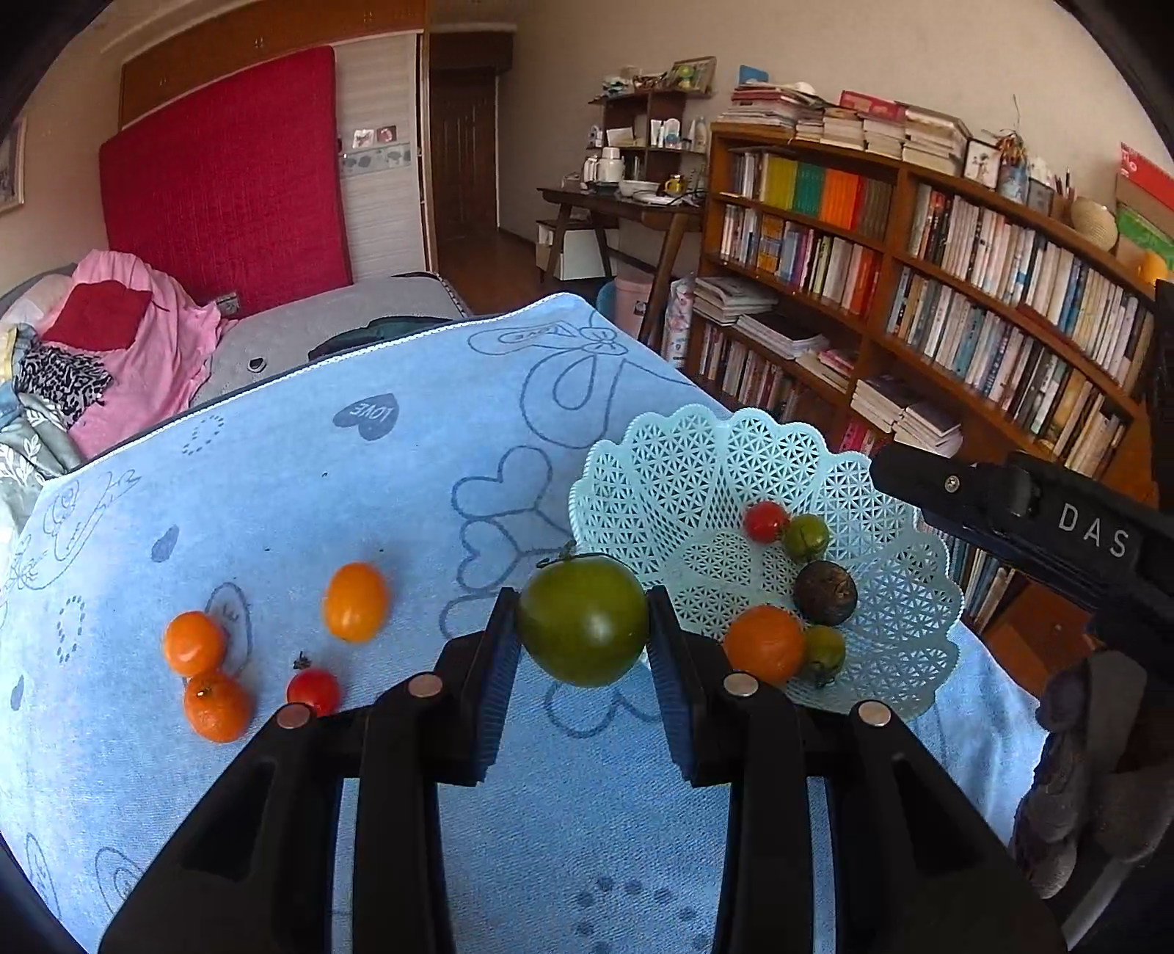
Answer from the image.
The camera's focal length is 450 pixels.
### If a finger tracing straight across the picture must touch the bookshelf near [894, 253] before the green tomato near [580, 610], does it start from the left or right?
right

### From the camera's view, to catch the green tomato near [580, 610] before it topples sideways into the bookshelf near [894, 253], put the support on its right or left side?
right

